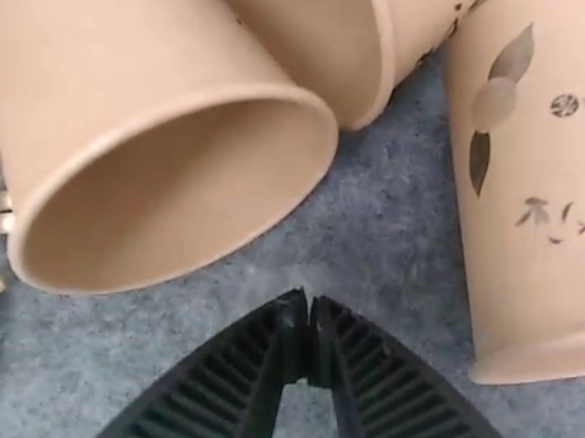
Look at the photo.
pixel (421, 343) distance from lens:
16 centimeters.
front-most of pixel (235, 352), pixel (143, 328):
Pixel (235, 352).
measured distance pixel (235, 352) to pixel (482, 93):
8 centimeters.
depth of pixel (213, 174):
17 centimeters.
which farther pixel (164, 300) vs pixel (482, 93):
Pixel (164, 300).
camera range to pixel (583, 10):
12 centimeters.
